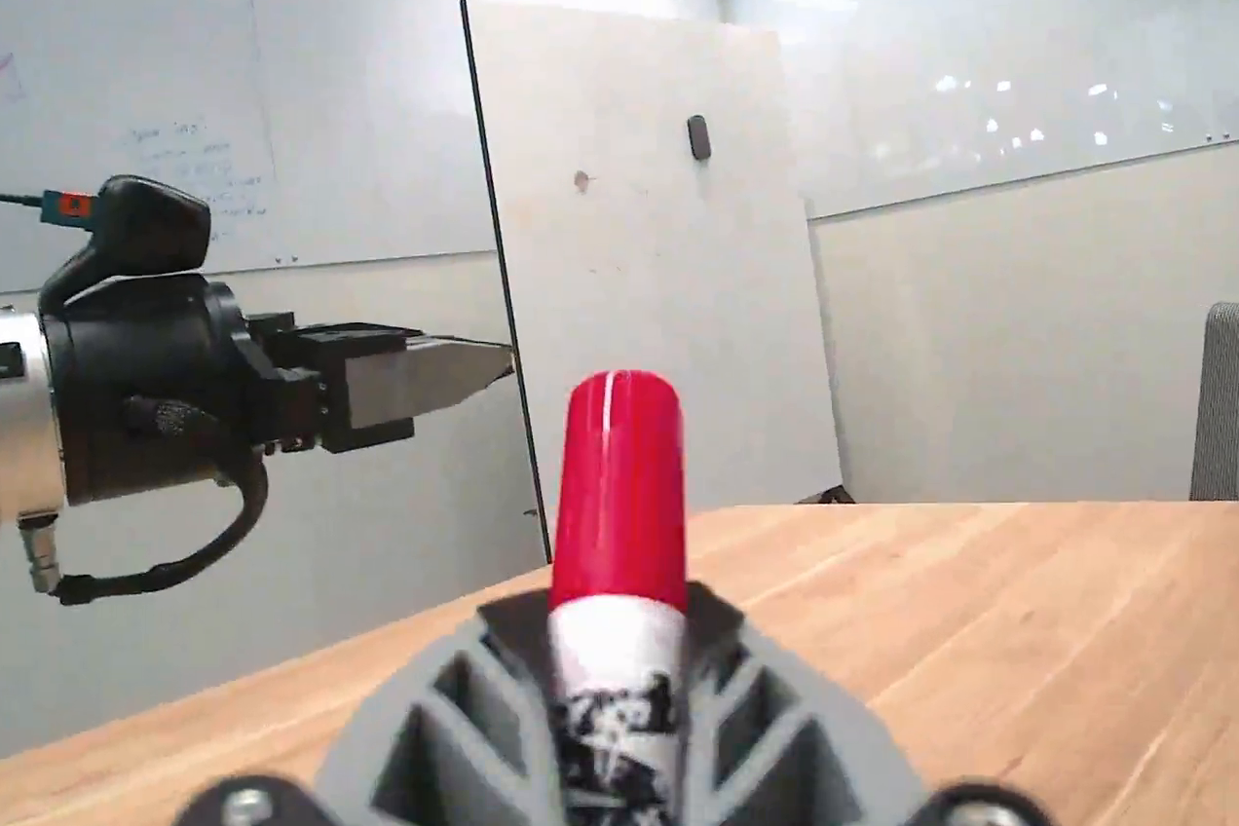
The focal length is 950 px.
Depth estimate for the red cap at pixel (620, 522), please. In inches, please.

5 in

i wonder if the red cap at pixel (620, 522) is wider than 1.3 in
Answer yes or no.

no

